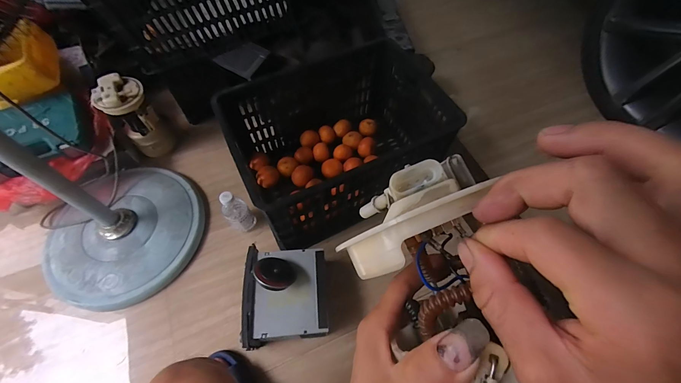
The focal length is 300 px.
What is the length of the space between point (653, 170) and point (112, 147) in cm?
99.1

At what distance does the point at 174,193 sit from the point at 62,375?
1.510 ft

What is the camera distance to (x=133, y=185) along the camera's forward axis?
0.837 m

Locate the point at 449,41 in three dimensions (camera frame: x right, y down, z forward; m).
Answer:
(0.418, -0.576, 1.154)

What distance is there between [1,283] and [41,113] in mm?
421

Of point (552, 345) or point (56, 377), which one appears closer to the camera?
point (552, 345)

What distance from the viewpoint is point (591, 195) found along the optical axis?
0.115 meters

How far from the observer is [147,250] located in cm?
75.4

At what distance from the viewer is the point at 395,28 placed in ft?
3.399

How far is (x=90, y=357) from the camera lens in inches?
27.08

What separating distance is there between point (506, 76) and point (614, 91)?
31.8 centimetres

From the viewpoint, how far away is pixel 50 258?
2.453 ft

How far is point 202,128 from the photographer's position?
1017mm

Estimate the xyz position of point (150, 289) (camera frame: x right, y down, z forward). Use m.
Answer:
(-0.462, 0.238, 0.730)

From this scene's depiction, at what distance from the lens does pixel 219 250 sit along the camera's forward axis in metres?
0.790

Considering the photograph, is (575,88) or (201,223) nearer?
(201,223)

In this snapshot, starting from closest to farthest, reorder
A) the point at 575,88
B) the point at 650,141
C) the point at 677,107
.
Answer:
the point at 650,141
the point at 677,107
the point at 575,88

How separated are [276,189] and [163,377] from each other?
0.624 m

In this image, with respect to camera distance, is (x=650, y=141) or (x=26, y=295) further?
(x=26, y=295)

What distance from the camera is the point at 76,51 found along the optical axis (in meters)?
0.898

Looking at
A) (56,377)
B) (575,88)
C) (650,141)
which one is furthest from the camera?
(575,88)

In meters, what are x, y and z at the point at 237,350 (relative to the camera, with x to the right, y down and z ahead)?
(-0.230, 0.354, 0.671)
